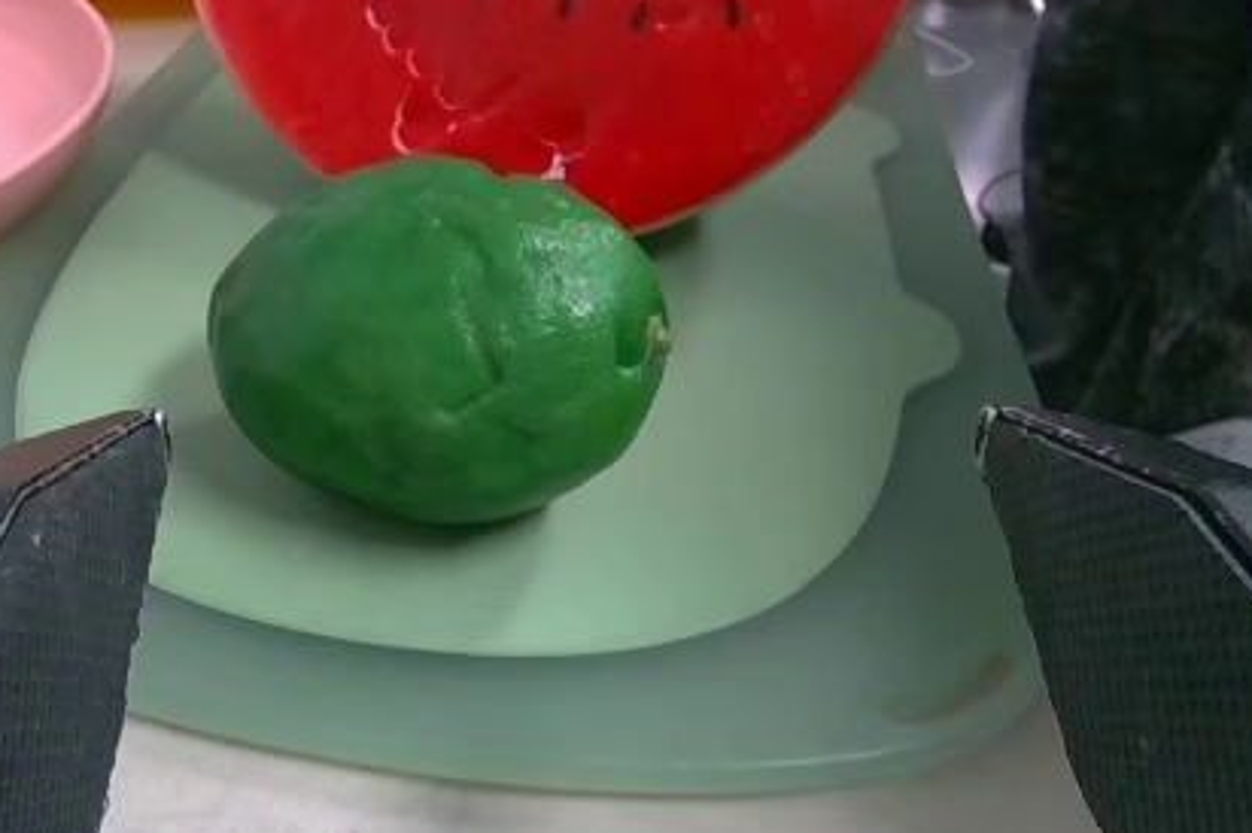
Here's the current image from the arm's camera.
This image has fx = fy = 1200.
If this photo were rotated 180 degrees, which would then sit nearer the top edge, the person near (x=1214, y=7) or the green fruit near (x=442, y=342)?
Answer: the green fruit
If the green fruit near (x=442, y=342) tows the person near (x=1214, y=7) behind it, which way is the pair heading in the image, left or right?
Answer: left
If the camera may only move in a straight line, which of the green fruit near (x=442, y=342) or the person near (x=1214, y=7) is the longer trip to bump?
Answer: the person
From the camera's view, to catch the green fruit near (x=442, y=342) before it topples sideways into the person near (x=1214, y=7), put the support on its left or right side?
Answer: right
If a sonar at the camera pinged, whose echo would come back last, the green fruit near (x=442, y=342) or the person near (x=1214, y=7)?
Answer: the person
